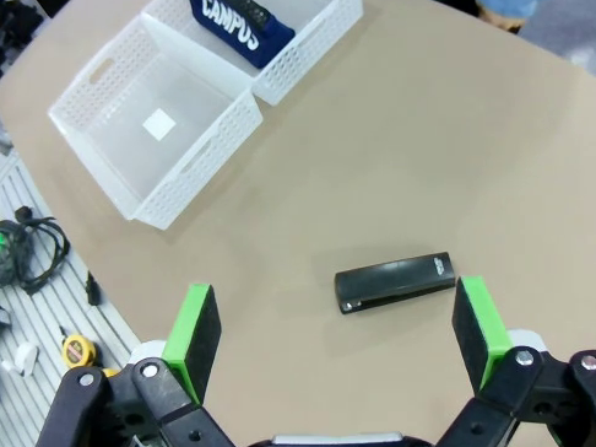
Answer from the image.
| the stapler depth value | 0.40 metres. |
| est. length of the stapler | 0.11 metres. |
